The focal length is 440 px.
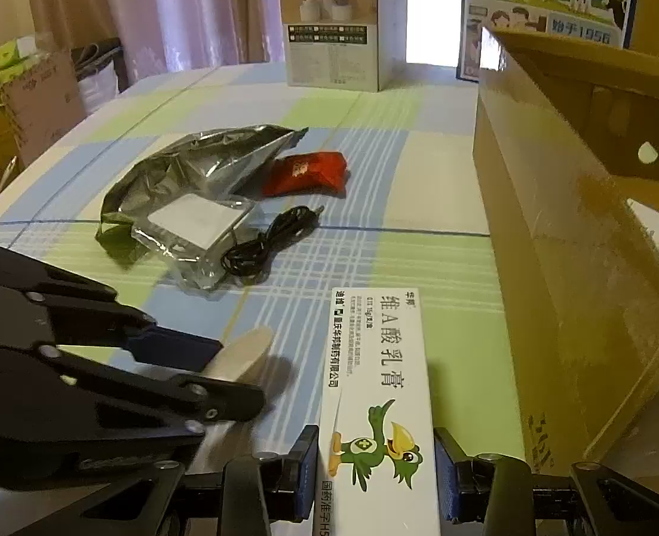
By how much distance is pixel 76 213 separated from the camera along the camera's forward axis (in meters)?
0.378

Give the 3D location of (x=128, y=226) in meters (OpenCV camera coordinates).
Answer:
(-0.155, -0.036, 0.320)

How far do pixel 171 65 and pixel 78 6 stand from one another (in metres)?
0.537

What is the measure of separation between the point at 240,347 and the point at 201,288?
0.262 ft

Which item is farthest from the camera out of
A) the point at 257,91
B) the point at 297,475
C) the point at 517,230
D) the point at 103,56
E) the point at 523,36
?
the point at 103,56

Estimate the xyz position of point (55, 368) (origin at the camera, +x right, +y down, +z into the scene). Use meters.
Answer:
(-0.091, 0.029, 0.124)

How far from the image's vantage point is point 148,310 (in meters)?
0.268

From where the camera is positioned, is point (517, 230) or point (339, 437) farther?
point (517, 230)

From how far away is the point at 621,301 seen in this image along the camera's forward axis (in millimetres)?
93

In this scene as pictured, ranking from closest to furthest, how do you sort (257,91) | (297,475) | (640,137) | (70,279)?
(297,475) → (70,279) → (640,137) → (257,91)

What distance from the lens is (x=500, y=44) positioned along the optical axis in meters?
0.239

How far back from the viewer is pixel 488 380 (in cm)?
20.6

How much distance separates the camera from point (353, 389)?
13.5 centimetres

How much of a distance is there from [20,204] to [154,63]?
4.121 feet

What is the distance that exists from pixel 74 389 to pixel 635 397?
152 millimetres

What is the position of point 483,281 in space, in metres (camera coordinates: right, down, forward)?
(0.093, 0.007, 0.261)

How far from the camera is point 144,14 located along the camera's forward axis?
4.311 feet

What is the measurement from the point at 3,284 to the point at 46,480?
0.280 ft

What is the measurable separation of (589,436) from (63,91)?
4.814 ft

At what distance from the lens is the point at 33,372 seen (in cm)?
11.5

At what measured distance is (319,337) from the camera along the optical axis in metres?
0.237

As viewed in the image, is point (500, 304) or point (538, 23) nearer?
point (500, 304)

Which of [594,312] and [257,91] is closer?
[594,312]
